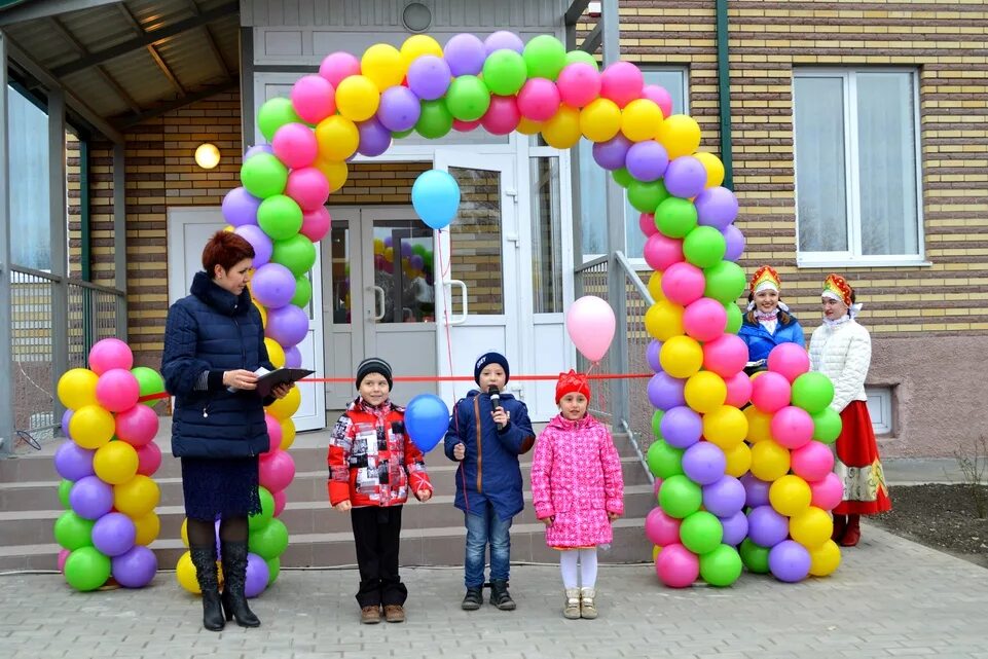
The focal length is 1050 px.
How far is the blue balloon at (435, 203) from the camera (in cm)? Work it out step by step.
Opposite edges: (437, 169), (437, 230)
True span ≈ 33.4 cm
Apparent span = 230 − 169 = 61 px
Distance = focal length × true span / apparent span = 1050 × 33.4 / 61 = 574.9 cm
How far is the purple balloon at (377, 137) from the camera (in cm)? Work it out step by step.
Opposite edges: (376, 116), (375, 156)
True span ≈ 22.1 cm
Apparent span = √((376 − 375)² + (156 − 116)²) = 40 px
Distance = focal length × true span / apparent span = 1050 × 22.1 / 40 = 580.1 cm
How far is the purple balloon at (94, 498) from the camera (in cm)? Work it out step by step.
Opposite edges: (91, 475), (91, 520)
True span ≈ 24.1 cm
Apparent span = 520 − 475 = 45 px
Distance = focal length × true span / apparent span = 1050 × 24.1 / 45 = 562.3 cm
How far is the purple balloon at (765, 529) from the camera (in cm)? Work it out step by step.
Opposite edges: (768, 505), (768, 547)
True span ≈ 24.1 cm
Apparent span = 547 − 505 = 42 px
Distance = focal length × true span / apparent span = 1050 × 24.1 / 42 = 602.5 cm
